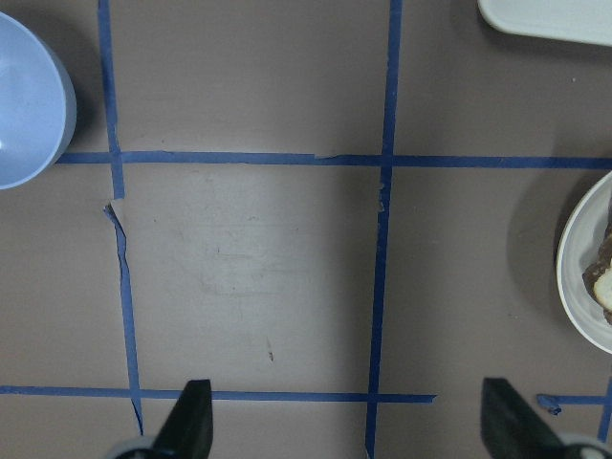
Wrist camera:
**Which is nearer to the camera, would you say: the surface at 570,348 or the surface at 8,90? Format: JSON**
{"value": "surface at 8,90"}

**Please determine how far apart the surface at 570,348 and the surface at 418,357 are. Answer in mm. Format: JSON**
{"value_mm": 152}

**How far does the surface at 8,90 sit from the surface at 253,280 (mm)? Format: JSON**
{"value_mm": 271}

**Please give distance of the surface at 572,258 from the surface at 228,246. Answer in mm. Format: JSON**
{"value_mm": 321}

